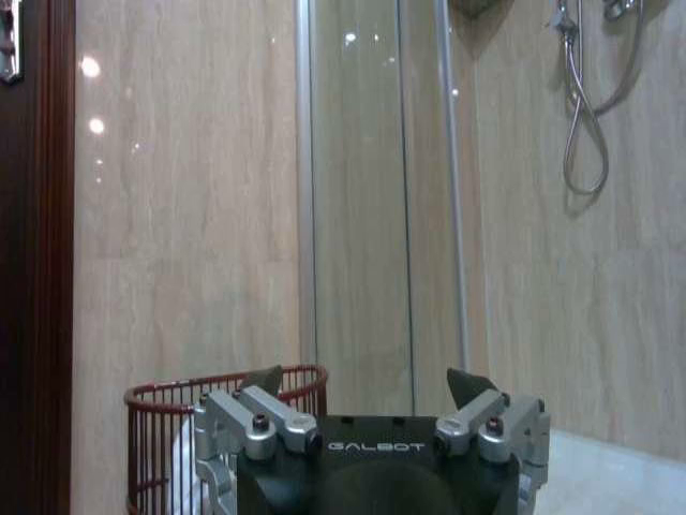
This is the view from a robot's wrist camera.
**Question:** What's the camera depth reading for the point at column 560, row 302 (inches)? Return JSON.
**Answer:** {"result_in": 47.0}

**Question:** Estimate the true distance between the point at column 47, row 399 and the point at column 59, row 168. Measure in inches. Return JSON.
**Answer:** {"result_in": 12.5}

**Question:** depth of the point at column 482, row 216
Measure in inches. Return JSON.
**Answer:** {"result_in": 56.3}

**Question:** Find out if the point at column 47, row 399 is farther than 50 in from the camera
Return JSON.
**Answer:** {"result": false}

